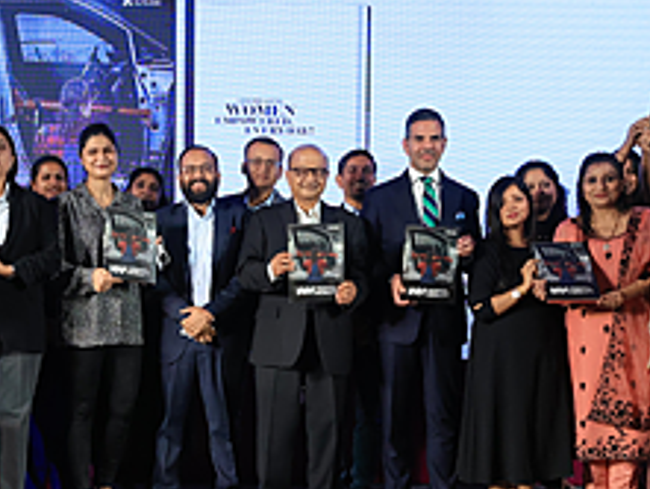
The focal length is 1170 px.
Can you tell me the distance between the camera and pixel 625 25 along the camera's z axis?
6.22 metres

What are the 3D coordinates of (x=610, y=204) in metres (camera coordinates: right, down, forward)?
(1.11, -0.15, 4.50)

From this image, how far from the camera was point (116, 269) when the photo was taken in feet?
14.4

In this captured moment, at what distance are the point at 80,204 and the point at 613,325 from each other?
209 cm

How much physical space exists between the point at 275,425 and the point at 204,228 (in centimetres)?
88

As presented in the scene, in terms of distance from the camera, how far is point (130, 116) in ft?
20.3

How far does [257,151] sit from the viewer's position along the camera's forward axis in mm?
4870

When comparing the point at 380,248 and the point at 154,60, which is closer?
the point at 380,248

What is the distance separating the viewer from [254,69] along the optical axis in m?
6.17

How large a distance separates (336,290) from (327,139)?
1954 mm

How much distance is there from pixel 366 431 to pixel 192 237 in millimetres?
1075

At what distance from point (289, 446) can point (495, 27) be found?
2786 millimetres

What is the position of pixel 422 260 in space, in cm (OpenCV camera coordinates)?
(37, 6, 444)

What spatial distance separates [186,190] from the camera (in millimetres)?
4896

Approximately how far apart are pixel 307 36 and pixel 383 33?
1.34 ft

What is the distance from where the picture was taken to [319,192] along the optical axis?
14.9 feet

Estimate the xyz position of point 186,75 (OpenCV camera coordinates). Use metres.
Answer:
(-0.73, -0.90, 6.18)

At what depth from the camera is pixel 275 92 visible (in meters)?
6.15

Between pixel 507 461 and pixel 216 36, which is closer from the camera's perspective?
pixel 507 461

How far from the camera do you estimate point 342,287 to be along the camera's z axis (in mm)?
4354

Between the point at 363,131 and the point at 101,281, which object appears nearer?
the point at 101,281
